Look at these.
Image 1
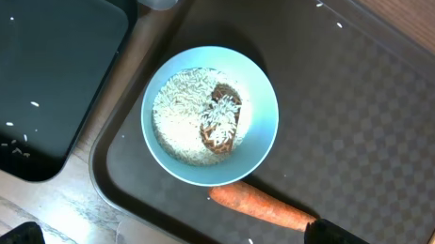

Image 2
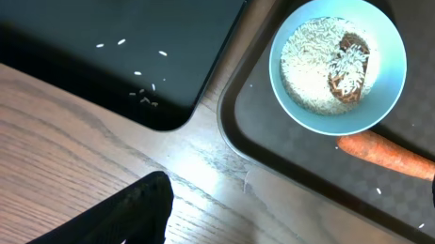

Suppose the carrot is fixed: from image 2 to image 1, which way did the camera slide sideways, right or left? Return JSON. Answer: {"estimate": "right"}
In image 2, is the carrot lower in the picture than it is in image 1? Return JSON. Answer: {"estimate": "no"}
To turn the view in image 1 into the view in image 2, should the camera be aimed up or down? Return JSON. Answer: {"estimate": "down"}
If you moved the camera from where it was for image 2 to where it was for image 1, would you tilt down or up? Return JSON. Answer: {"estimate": "up"}
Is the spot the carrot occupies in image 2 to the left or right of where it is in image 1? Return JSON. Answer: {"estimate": "right"}
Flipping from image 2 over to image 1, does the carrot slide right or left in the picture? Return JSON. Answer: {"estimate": "left"}
